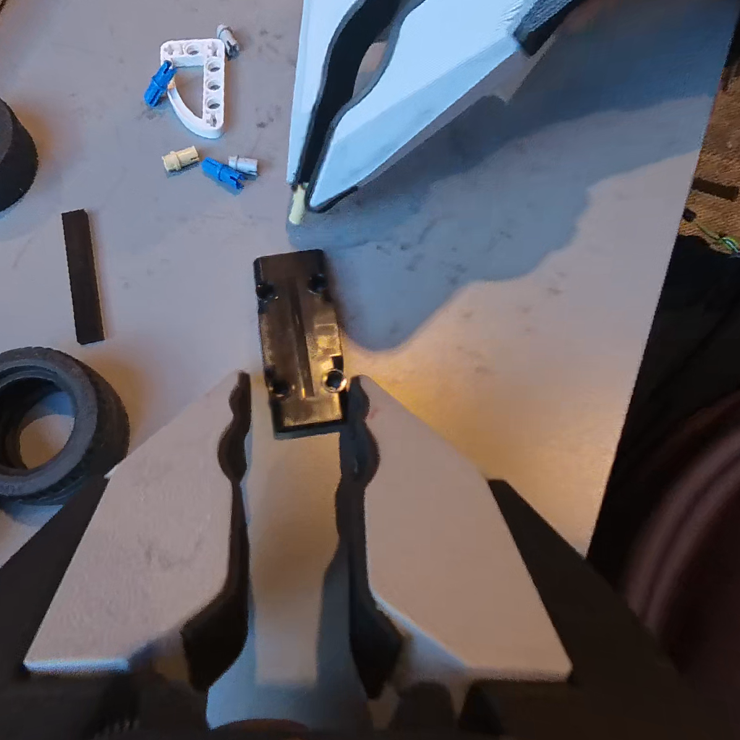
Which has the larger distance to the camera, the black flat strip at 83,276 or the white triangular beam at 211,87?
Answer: white triangular beam
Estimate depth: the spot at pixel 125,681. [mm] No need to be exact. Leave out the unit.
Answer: 54
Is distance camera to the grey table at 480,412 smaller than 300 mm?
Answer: yes
